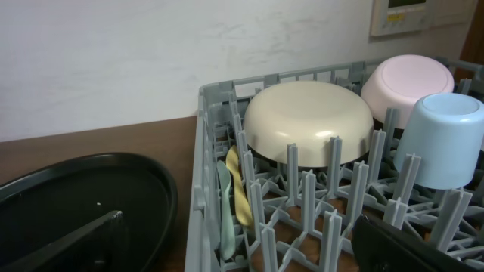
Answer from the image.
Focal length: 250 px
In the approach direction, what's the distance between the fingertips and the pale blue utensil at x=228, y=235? I'd say 0.122 meters.
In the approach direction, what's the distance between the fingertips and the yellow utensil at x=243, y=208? I'd say 0.157 meters.
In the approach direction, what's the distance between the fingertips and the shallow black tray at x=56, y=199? I'd say 0.237 meters.
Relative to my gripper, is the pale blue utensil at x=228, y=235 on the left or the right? Pretty sure it's left.
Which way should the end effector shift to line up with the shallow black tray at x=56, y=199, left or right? Going by the photo, left.
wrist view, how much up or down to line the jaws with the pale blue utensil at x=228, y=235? Jog 0.135 meters down.
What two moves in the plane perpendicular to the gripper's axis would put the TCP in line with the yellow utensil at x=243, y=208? The gripper should go 0.003 meters right and 0.128 meters down.
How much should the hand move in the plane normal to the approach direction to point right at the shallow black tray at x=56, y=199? Move 0.296 meters left and 0.185 meters down.
